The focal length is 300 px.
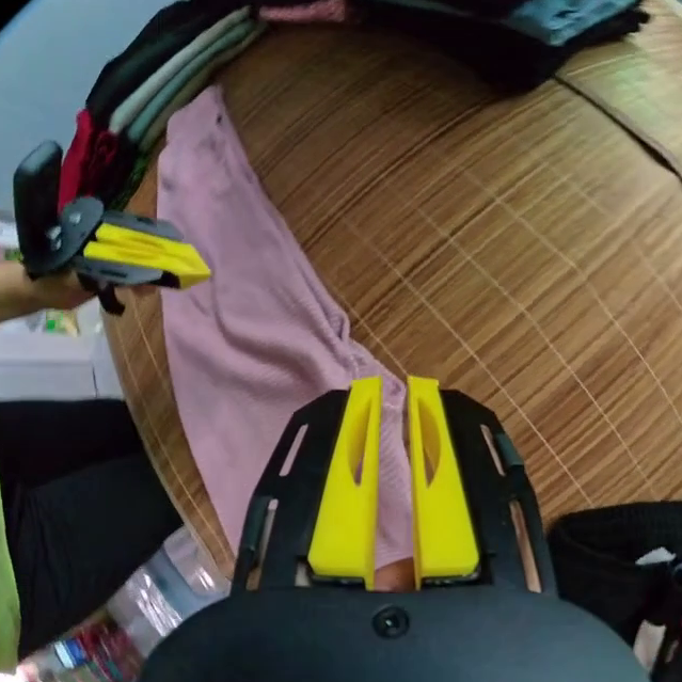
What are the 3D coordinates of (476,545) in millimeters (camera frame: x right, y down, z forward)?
(30, 46, 52)

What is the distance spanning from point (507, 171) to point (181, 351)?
0.447 meters

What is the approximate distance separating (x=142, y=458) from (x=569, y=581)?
27.33 inches

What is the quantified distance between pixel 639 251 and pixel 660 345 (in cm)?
10.2

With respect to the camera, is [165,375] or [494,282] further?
[165,375]

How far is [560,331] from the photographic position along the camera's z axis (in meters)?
0.237

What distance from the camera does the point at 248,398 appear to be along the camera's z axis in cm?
33.9

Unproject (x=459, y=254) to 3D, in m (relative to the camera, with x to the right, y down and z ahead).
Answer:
(0.116, -0.091, 0.284)

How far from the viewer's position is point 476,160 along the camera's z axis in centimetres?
28.3

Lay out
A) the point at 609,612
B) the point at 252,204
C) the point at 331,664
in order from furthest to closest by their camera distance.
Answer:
the point at 252,204, the point at 609,612, the point at 331,664

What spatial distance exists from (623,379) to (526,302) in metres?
0.128

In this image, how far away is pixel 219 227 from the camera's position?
1.307 feet

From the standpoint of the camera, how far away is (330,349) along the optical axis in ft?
1.015

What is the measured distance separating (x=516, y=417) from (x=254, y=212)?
0.392 m

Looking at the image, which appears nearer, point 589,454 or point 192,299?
point 589,454

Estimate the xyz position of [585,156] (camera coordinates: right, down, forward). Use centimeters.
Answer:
(25.7, -22.9, 23.4)

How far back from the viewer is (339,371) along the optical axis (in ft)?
0.977

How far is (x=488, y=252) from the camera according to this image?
273 millimetres

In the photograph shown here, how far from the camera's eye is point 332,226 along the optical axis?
343mm

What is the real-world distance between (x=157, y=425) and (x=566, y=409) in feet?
1.919

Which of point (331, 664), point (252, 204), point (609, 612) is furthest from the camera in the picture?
point (252, 204)

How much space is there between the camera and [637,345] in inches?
7.90

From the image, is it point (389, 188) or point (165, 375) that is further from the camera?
point (165, 375)
